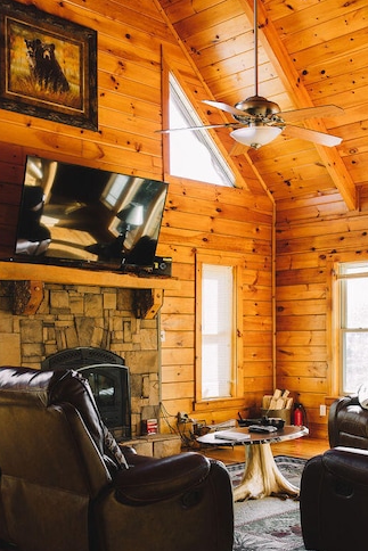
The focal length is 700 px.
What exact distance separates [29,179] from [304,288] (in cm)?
388

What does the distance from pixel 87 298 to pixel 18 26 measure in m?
2.41

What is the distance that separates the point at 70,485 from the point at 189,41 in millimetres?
5962

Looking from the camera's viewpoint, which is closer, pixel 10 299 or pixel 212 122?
pixel 10 299

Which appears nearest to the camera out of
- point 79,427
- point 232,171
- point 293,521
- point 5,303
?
point 79,427

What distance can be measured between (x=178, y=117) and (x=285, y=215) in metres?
1.86

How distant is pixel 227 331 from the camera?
8.30 m

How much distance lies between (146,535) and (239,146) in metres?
3.86

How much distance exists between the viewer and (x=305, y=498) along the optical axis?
11.5ft

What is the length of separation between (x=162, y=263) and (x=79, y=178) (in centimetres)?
124

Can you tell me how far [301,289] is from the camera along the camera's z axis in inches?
338

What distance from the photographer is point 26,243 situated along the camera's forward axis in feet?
19.8

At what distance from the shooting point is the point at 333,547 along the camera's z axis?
133 inches

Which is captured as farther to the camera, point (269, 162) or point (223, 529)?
point (269, 162)

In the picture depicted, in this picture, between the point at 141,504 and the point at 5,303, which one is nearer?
the point at 141,504

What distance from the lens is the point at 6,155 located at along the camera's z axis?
20.8 feet

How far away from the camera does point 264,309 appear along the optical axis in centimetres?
876

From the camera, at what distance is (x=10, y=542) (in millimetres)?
3585

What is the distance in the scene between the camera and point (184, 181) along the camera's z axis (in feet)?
25.6

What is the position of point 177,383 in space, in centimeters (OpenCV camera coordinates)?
(-7, 117, 756)

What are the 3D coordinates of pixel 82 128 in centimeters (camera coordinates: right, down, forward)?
(-94, -136, 689)

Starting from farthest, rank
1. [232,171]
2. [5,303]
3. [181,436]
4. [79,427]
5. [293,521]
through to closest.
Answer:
1. [232,171]
2. [181,436]
3. [5,303]
4. [293,521]
5. [79,427]

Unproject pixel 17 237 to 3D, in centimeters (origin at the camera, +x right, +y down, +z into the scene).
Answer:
(-136, -30, 600)
